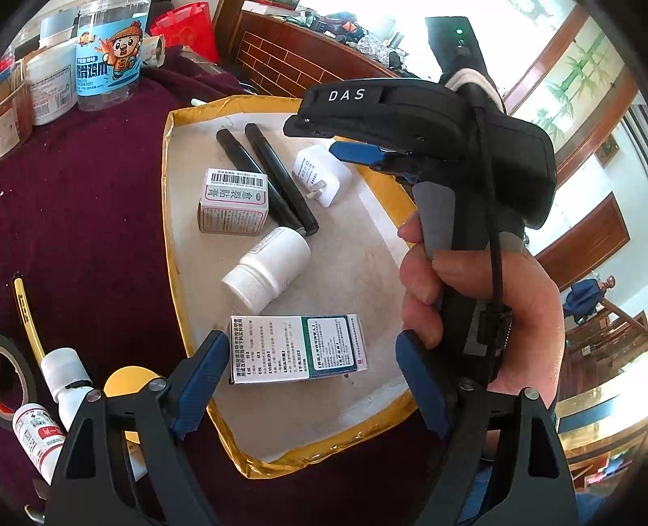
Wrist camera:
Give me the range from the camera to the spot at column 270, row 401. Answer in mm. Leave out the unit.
136
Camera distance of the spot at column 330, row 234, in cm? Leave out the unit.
21.6
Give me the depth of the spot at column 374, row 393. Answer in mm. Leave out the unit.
163
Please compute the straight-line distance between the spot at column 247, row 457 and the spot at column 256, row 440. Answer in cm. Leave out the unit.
3.4
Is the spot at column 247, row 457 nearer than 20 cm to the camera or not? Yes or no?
yes
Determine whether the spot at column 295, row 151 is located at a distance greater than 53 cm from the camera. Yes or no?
no
